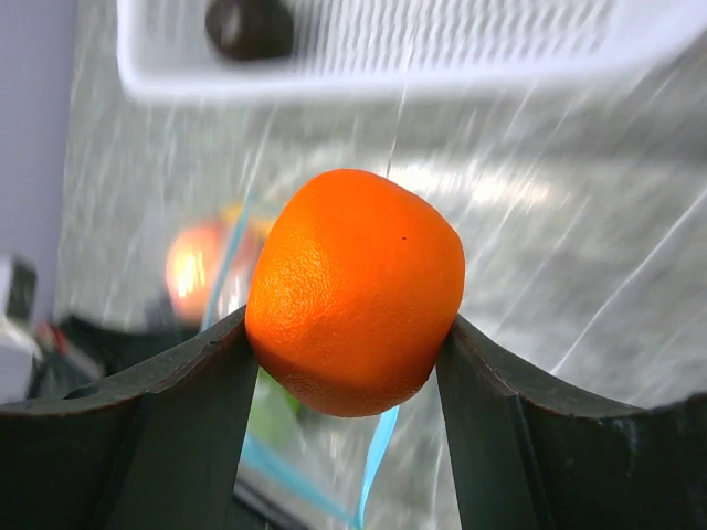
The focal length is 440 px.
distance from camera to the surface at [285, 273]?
11.7 centimetres
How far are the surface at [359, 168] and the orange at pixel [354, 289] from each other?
22.4 centimetres
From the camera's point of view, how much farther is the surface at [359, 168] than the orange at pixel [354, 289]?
21.1 centimetres
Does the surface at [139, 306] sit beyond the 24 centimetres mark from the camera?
yes
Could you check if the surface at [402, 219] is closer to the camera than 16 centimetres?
yes
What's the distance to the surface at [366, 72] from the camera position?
31.4 centimetres
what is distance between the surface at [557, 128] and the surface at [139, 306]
45.2 centimetres
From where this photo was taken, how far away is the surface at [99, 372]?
27.5 centimetres
